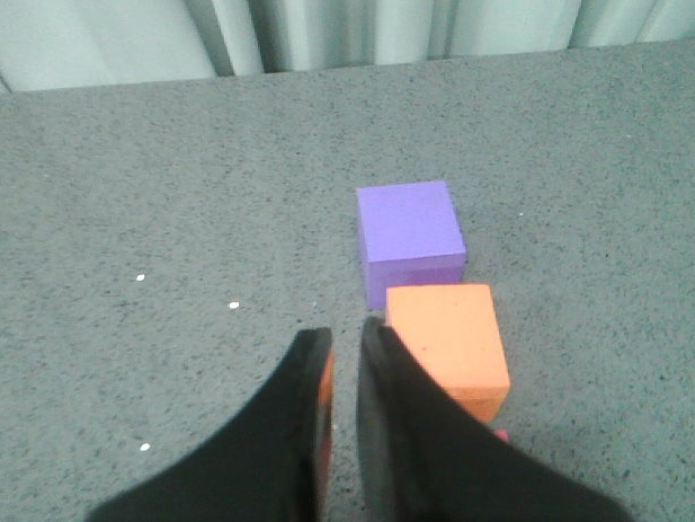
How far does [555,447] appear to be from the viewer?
33.0 centimetres

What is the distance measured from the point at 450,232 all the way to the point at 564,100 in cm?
23.8

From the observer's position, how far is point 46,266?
414mm

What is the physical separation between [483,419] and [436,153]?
230 mm

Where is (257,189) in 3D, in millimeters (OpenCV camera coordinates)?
(-74, -58, 451)

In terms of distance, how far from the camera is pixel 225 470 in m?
0.066

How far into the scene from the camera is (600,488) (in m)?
0.317

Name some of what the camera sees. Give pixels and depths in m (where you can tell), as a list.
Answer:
- purple cube (409, 228): 0.349 m
- orange cube (447, 345): 0.304 m
- pinkish-red cube (501, 435)

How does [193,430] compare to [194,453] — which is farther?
[193,430]

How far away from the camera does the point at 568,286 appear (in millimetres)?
390

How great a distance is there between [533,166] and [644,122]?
116mm

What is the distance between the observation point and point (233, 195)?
44.8 cm

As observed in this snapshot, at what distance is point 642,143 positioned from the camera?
466 mm

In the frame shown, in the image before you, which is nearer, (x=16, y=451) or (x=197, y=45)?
(x=16, y=451)

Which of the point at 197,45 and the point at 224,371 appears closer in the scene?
the point at 224,371

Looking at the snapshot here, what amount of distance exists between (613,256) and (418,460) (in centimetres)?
38.1

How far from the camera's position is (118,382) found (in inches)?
14.25

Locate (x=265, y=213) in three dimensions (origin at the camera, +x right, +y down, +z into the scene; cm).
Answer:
(-6.5, -3.8, 43.7)
